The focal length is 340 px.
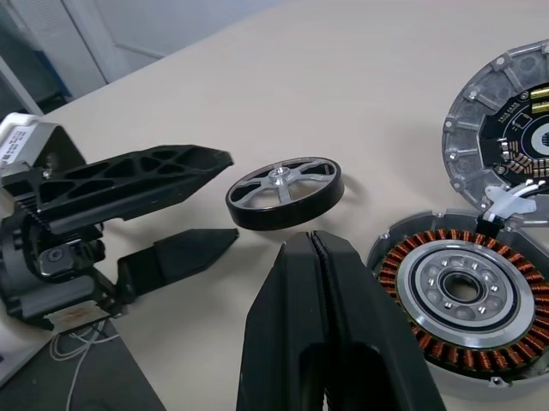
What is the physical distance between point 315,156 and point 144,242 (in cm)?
16.0

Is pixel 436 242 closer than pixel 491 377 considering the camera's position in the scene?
No

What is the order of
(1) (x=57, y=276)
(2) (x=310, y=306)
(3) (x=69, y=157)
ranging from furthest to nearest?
(3) (x=69, y=157) > (1) (x=57, y=276) > (2) (x=310, y=306)

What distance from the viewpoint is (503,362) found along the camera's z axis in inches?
5.52

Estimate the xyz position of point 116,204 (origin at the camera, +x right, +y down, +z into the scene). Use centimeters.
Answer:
(-6.3, -0.1, 13.8)

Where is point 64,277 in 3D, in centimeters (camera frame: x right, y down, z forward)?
(-8.5, 3.0, 13.9)

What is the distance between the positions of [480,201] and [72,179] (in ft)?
0.664

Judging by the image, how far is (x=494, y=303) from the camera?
157 mm

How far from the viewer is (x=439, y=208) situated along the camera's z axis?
23.2 cm

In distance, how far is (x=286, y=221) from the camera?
0.209 meters

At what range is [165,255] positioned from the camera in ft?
0.691

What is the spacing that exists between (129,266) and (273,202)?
101mm

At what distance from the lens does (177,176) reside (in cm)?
13.7

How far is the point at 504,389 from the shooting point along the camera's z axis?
0.131 meters

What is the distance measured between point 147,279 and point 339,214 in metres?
0.136

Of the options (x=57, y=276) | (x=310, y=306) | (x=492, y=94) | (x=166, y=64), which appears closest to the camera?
(x=310, y=306)

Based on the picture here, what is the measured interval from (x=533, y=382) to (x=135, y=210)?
170mm

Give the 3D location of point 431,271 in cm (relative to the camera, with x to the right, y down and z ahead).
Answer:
(8.4, 3.4, 17.5)

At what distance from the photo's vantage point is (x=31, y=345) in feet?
0.470

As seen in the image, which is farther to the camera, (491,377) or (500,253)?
(500,253)

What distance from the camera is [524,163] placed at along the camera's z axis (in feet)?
0.554

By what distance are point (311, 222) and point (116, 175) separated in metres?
0.143

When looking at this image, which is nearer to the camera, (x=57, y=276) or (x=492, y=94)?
(x=57, y=276)
